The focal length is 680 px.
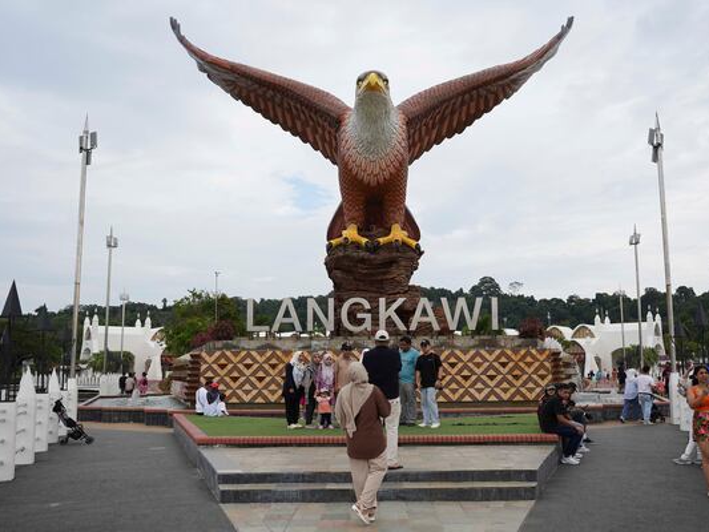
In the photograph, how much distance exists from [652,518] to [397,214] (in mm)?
13632

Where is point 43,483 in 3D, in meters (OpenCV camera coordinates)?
(-3.83, 2.68, 8.53)

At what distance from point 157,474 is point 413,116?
13431mm

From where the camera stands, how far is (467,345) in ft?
56.4

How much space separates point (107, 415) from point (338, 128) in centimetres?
1022

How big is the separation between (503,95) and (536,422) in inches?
467

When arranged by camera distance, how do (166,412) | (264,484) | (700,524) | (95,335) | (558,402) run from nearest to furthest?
(700,524) → (264,484) → (558,402) → (166,412) → (95,335)

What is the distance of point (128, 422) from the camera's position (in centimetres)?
1837

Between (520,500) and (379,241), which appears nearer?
(520,500)

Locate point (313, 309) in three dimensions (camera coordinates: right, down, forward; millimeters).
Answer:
(-1084, 1140, 18097)

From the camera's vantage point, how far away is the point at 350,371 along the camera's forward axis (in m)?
6.30

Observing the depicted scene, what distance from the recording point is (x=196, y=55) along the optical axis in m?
20.0

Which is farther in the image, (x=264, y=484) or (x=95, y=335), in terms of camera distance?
(x=95, y=335)

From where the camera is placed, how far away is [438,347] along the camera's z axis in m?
17.1

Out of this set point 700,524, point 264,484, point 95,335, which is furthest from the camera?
point 95,335

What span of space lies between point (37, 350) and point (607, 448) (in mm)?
40406

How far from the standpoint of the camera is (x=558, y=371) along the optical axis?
16.9 metres

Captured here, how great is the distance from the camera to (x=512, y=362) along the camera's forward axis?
16778 mm

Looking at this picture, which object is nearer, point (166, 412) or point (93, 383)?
point (166, 412)

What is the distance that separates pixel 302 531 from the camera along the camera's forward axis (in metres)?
5.77

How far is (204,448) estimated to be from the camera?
366 inches

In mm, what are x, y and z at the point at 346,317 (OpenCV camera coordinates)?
(-208, 1357, 18168)

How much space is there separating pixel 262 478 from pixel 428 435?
296 centimetres
